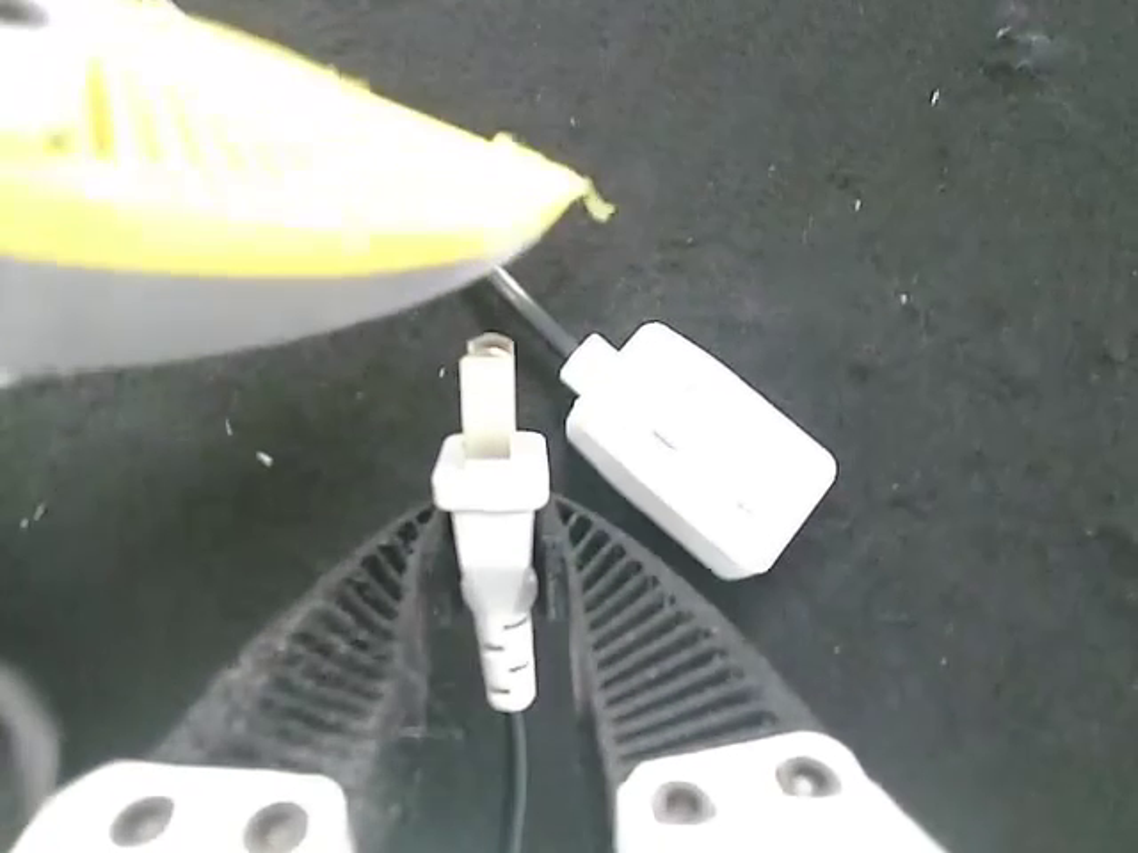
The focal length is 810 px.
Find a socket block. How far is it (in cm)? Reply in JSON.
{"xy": [705, 445], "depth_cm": 15.6}
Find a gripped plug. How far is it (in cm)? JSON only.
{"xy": [488, 470], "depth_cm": 11.4}
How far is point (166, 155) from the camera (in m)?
0.06
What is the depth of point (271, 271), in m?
0.07
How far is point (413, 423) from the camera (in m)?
0.17
